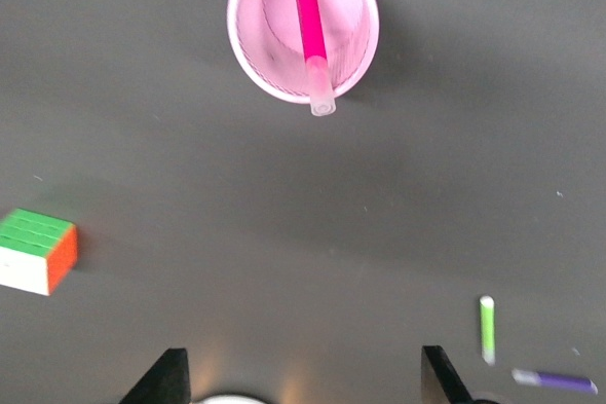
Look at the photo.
You're trying to reach the pink cup. Move left or right?
1: left
2: right
1
sideways move needed to align with the pink marker at pixel [320, 89]? Use metres.
right: 0.004 m
Tool tip moves 0.08 m along its heading. Still short of the pink cup afterwards?
1: Yes
2: No
1
0.2 m forward along the gripper axis — would that still leave it short of the pink marker at pixel [320, 89]?
1: Yes
2: No
2
